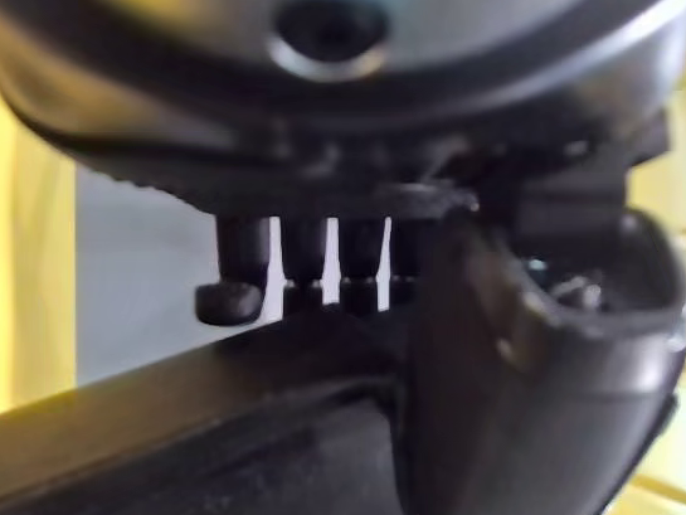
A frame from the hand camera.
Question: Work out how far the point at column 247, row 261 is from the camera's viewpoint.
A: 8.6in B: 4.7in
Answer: B

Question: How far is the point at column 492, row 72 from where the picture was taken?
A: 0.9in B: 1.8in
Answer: B

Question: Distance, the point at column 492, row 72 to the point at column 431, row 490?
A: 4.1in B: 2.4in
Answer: B

